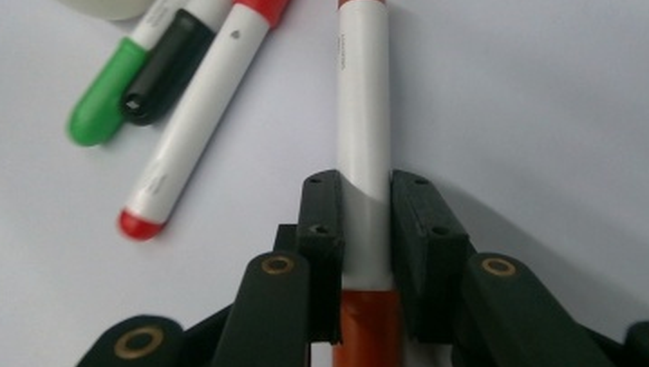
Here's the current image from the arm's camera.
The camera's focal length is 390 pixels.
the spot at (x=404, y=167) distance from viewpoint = 4.6 inches
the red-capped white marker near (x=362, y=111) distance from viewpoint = 3.7 inches
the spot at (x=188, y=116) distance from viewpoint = 5.4 inches
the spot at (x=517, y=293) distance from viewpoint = 2.4 inches
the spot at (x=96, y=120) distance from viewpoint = 6.1 inches
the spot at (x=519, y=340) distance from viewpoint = 2.0 inches
